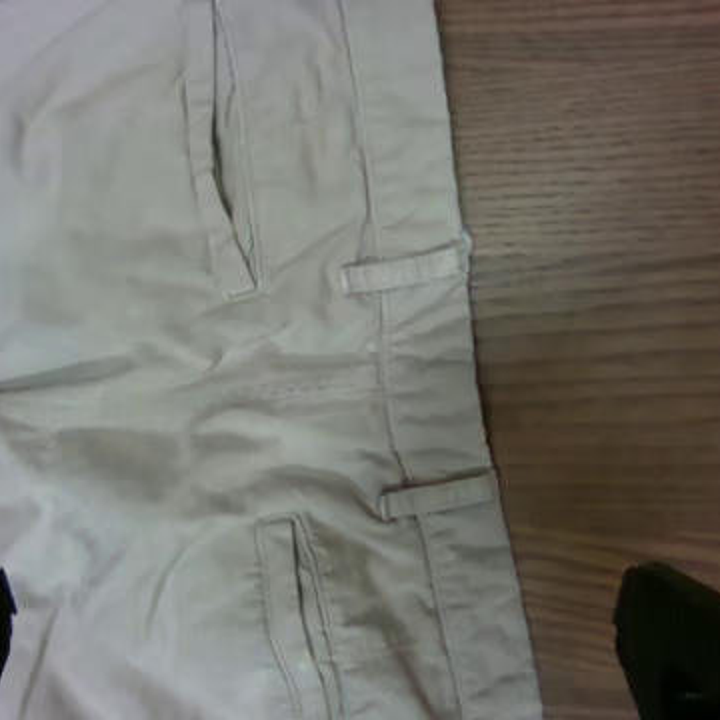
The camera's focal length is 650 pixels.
required lateral move for the beige fabric @ 41,363: left
remaining gripper advance to the beige fabric @ 41,363 (inches): 9.8
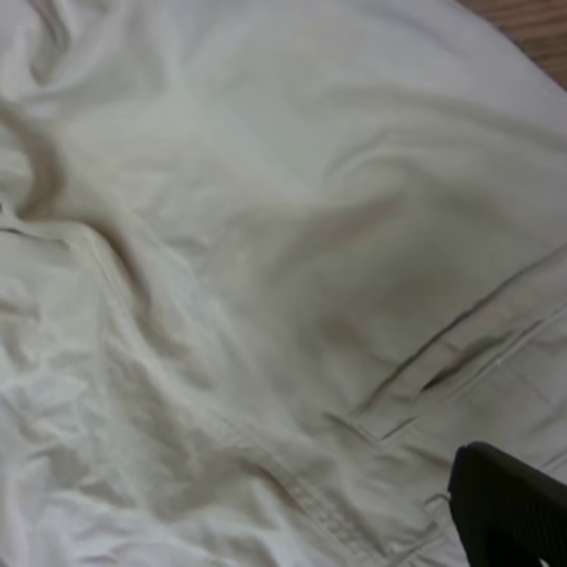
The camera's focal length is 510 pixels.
required lateral move for the welt pocket @ 547,289: right
remaining gripper advance to the welt pocket @ 547,289 (inches): 5.7
